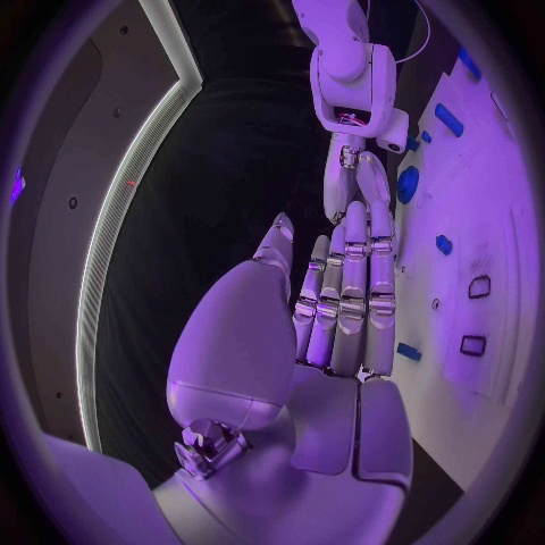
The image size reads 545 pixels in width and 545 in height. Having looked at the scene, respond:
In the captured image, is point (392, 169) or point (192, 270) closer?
point (392, 169)

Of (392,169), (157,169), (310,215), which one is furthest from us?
(157,169)

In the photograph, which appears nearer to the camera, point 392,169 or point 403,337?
point 403,337

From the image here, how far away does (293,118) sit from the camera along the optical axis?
65.9cm

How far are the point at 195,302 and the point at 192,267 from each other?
131mm

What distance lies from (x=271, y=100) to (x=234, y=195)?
0.551 metres

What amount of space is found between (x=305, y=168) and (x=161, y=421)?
52.61 inches

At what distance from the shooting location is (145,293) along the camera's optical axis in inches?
26.75

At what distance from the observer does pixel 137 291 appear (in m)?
0.690

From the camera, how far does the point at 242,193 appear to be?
2.141ft

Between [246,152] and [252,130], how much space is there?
13.1 centimetres

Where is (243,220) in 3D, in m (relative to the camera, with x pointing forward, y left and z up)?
(0.641, 0.139, 0.179)

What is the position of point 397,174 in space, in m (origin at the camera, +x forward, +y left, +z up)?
(0.271, -0.289, 0.188)

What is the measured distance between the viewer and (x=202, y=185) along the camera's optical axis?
2.258ft

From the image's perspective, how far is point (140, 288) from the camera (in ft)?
2.259

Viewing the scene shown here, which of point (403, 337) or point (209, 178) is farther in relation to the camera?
point (209, 178)

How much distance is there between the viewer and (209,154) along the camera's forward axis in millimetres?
703

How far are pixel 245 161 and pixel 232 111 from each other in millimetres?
371

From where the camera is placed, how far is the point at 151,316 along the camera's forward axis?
661 mm

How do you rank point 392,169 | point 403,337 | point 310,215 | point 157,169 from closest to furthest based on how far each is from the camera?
point 403,337, point 392,169, point 310,215, point 157,169

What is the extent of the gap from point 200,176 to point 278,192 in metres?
0.432

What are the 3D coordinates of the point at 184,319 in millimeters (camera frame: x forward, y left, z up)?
(641, 428, -174)

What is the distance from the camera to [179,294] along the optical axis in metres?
0.653
